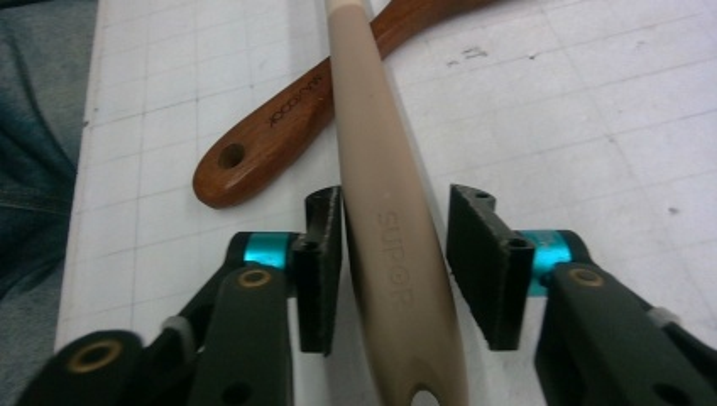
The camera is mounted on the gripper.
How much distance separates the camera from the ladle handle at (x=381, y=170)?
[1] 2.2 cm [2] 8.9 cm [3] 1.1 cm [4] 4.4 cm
[2]
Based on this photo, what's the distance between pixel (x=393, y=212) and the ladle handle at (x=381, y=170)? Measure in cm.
1.1 cm
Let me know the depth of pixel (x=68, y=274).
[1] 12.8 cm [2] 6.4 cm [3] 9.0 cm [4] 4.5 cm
[1]
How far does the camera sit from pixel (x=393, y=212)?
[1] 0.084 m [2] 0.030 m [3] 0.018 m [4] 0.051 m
[1]
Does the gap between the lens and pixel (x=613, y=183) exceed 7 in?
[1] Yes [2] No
[2]
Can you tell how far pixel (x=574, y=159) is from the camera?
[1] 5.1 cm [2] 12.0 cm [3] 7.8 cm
[2]
